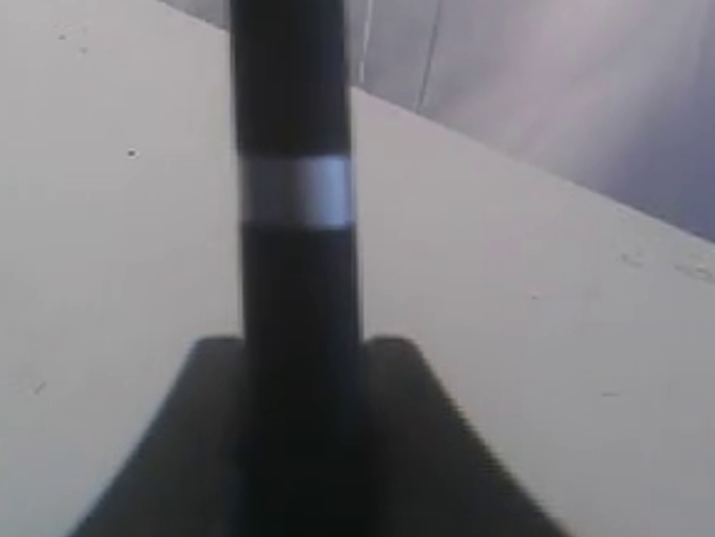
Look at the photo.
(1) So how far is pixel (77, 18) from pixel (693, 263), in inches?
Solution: approximately 14.0 inches
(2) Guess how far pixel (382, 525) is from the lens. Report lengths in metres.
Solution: approximately 0.100 metres
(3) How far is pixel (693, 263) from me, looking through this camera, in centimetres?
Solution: approximately 54.5 centimetres
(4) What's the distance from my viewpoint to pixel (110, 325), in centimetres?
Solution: approximately 45.1 centimetres
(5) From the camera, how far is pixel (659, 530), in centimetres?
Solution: approximately 40.8 centimetres
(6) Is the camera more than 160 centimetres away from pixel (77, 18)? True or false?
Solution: false
